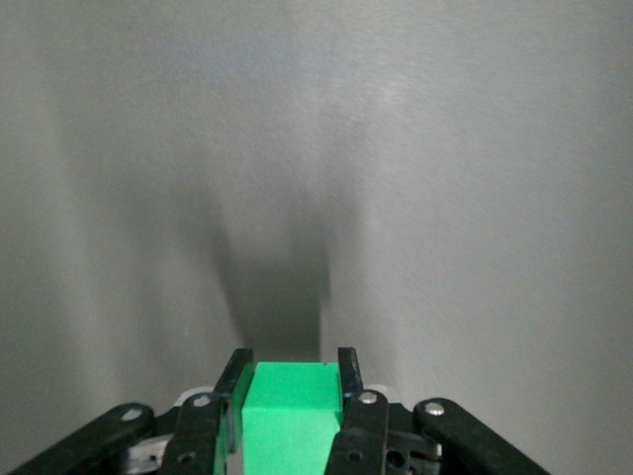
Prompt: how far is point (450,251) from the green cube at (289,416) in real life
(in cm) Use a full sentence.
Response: The direct distance between the green cube at (289,416) and point (450,251) works out to 10.5 cm.

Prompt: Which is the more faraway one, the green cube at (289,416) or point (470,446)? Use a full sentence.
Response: Looking at the green cube at (289,416) and point (470,446), the one further back is the green cube at (289,416).

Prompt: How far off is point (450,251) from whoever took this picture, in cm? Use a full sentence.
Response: From where the picture was taken, point (450,251) is about 18.2 cm away.

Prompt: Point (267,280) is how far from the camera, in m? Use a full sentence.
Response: The z-distance from the camera to point (267,280) is 0.184 m.

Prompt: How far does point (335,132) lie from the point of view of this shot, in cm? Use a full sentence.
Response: The range from the camera to point (335,132) is 17.3 cm.

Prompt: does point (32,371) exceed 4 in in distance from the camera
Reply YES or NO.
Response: YES

